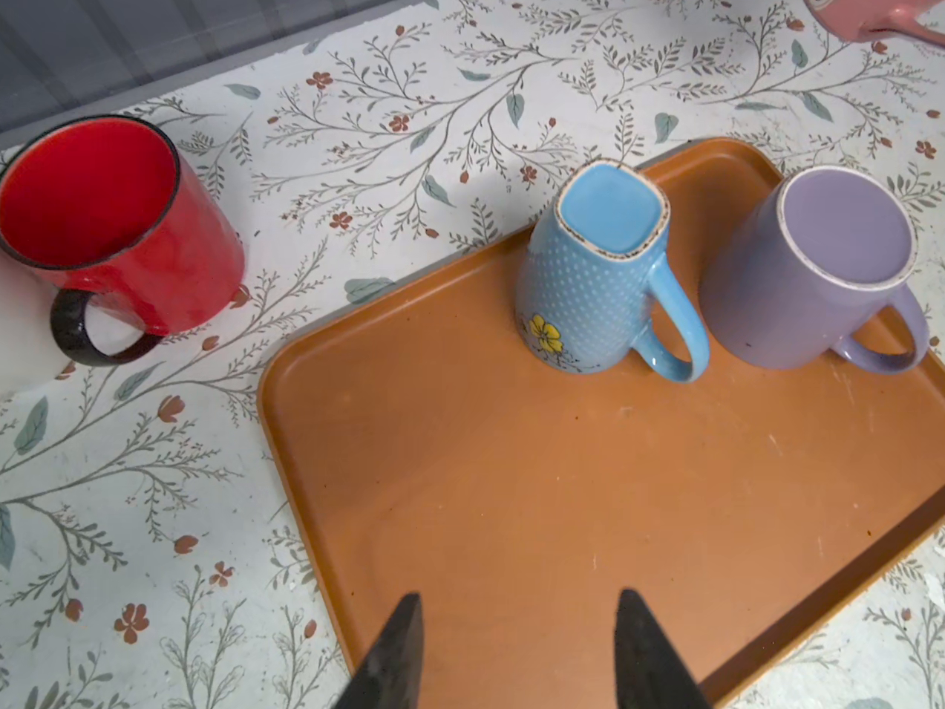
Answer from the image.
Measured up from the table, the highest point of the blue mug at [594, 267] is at 10.6 cm.
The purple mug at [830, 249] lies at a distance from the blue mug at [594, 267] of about 12.5 cm.
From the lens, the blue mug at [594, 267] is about 22.9 cm away.
